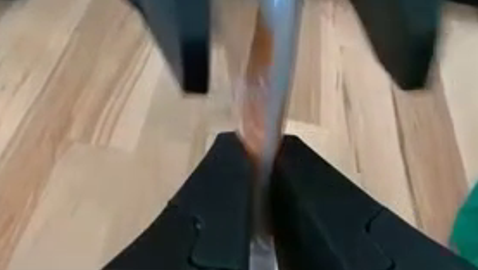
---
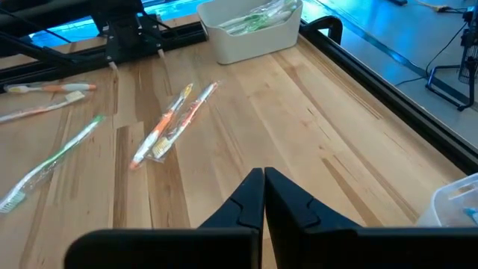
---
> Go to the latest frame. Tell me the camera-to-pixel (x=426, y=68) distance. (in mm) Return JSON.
{"answer_mm": 1757}
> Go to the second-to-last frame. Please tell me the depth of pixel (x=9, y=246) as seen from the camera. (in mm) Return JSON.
{"answer_mm": 301}
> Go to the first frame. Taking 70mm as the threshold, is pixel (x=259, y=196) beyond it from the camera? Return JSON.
{"answer": true}
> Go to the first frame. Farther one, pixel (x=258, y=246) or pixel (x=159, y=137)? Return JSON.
{"answer": "pixel (x=159, y=137)"}
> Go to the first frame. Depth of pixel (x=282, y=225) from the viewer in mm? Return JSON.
{"answer_mm": 90}
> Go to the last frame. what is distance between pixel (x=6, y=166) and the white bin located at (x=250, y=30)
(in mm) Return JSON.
{"answer_mm": 458}
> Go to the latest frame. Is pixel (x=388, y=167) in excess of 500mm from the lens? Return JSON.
{"answer": false}
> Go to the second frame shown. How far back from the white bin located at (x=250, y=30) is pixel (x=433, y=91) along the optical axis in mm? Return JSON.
{"answer_mm": 1123}
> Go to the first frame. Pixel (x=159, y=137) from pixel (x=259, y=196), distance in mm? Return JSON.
{"answer_mm": 283}
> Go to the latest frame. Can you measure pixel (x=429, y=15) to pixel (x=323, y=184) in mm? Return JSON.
{"answer_mm": 2859}
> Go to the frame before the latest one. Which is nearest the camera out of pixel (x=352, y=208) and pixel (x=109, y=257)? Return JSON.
{"answer": "pixel (x=352, y=208)"}
